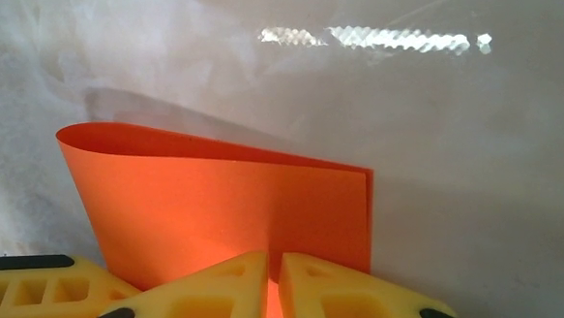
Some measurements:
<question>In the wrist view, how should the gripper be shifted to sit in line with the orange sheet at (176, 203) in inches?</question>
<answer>left: 1.1 in; up: 0.3 in</answer>
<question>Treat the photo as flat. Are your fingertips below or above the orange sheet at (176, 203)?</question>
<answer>below</answer>
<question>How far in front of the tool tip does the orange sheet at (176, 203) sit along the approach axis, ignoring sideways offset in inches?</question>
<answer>0.6 in</answer>
